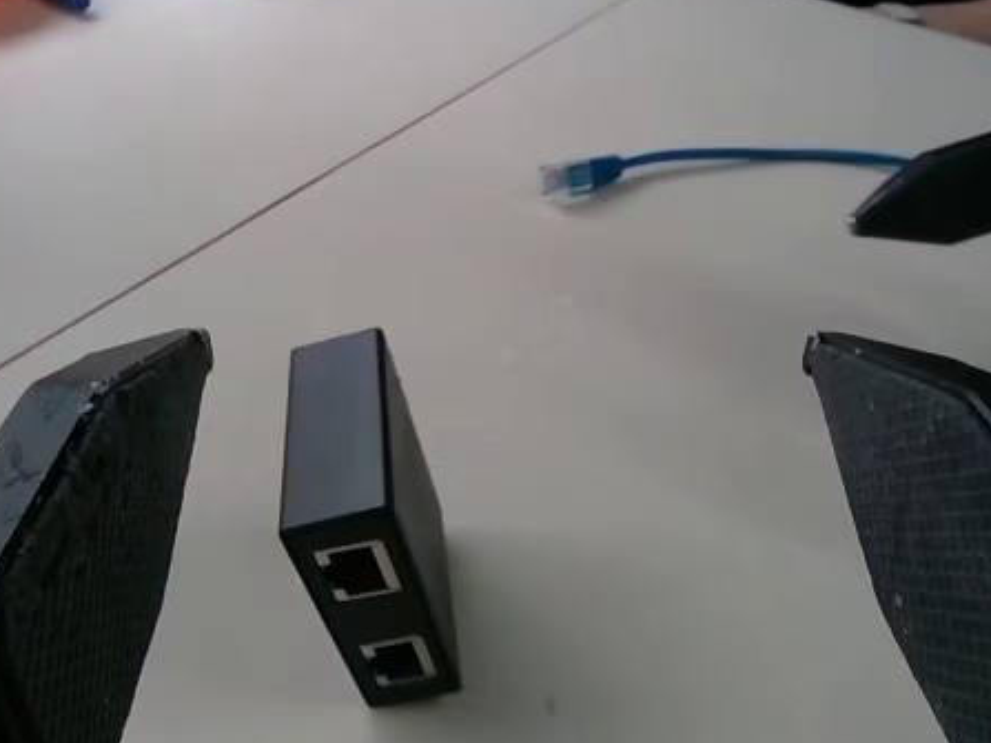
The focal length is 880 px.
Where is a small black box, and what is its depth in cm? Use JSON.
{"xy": [366, 515], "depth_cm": 14.0}
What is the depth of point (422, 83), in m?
0.43
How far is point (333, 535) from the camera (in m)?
0.14
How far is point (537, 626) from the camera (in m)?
0.19
